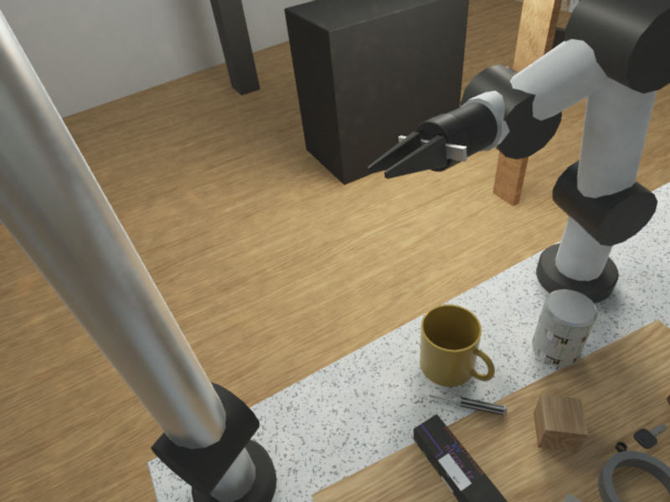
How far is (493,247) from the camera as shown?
6.262ft

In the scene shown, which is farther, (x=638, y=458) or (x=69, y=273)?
(x=638, y=458)

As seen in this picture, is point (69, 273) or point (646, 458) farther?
point (646, 458)

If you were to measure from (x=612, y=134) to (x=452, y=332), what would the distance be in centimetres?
37.8

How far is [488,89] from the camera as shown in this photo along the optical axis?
2.275ft

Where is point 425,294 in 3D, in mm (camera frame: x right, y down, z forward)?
(340, 162, 1762)

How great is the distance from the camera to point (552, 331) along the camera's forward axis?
714mm

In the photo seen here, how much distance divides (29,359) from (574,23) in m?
1.93

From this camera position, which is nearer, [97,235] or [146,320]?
[97,235]

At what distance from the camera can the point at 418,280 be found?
1815mm

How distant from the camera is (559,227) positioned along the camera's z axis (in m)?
1.95

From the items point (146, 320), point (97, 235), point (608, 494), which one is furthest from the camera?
point (608, 494)

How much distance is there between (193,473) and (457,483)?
1.096 ft

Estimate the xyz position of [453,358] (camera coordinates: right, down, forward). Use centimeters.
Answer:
(17.6, 16.0, 69.8)

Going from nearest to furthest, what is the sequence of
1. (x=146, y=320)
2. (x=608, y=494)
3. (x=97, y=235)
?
1. (x=97, y=235)
2. (x=146, y=320)
3. (x=608, y=494)

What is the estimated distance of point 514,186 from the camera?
201.6cm

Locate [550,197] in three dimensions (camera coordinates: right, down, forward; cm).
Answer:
(96.5, -24.2, 210.5)

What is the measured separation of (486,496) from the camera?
23.48 inches

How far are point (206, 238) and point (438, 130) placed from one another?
1670 millimetres

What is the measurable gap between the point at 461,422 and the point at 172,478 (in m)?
0.43

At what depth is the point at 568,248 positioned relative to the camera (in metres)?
0.82

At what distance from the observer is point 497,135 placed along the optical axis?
0.67 metres

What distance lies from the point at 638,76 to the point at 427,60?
1.72 metres
